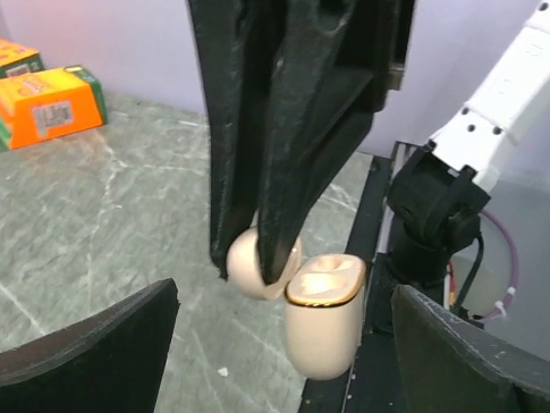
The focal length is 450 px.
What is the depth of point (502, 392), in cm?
6.8
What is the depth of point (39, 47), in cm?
78.6
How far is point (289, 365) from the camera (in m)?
0.410
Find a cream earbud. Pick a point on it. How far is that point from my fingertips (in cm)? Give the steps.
Where the fingertips would meet: pixel (283, 294), depth ≈ 14.9 cm
Cream earbud: pixel (323, 295), depth ≈ 12.9 cm
Forward = object depth - fingertip depth = 12.9 - 14.9 = -2.0 cm
Right of the fingertips ≈ 1.2 cm
Down from the fingertips ≈ -0.2 cm
Distance = sqrt(forward^2 + right^2 + down^2) = sqrt((-2.0)^2 + 1.2^2 + (-0.2)^2) = 2.3 cm
